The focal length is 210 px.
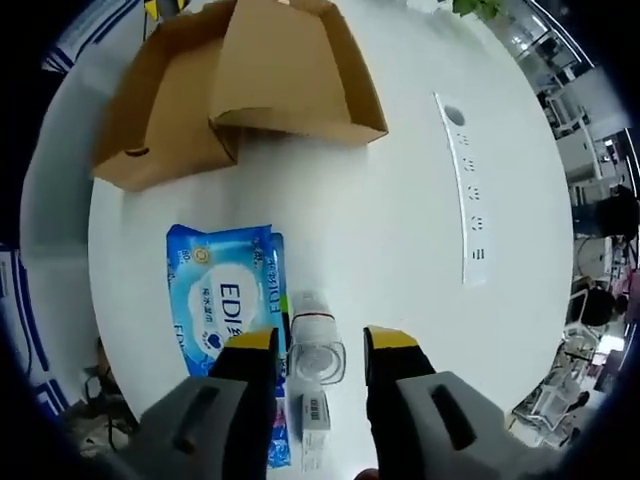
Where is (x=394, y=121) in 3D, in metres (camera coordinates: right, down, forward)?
(0.095, -0.147, 0.229)

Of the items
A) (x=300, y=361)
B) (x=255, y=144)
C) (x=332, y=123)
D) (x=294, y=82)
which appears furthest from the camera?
(x=255, y=144)

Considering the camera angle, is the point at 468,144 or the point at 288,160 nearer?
the point at 288,160

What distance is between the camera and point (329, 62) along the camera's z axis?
0.691ft

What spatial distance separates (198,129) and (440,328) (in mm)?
330

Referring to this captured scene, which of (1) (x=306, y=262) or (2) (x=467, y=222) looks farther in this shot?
(2) (x=467, y=222)

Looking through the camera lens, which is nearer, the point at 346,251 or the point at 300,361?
the point at 300,361

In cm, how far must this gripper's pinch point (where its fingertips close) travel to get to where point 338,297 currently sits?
8.4

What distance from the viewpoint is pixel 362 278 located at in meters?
0.214

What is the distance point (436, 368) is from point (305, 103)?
361 millimetres

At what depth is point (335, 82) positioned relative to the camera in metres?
0.211

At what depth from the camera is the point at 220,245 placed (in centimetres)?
16.7

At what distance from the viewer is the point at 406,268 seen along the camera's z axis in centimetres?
21.9

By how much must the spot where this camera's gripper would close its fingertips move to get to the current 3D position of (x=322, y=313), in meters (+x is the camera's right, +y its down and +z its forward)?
(-0.010, -0.006, 0.000)

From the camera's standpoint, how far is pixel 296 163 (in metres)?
0.215

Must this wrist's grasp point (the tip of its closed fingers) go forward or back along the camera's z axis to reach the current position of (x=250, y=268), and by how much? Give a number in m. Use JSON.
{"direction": "forward", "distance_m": 0.041}

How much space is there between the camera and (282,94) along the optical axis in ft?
0.525

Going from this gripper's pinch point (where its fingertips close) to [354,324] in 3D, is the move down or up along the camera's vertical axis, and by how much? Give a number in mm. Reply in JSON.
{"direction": "down", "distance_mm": 39}

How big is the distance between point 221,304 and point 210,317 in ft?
0.063

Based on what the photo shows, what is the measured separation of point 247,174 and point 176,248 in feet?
0.349

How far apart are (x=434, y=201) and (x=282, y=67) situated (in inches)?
9.04

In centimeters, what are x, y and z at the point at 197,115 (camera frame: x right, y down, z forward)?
(-9.2, -9.1, 11.9)

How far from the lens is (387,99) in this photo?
0.757ft

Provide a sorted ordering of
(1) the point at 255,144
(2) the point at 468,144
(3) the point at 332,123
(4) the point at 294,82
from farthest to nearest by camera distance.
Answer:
(2) the point at 468,144 → (1) the point at 255,144 → (4) the point at 294,82 → (3) the point at 332,123

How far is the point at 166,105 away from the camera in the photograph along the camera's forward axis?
0.367 feet

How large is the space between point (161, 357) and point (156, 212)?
7.53 inches

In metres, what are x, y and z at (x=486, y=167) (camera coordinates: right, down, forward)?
(0.260, -0.108, 0.241)
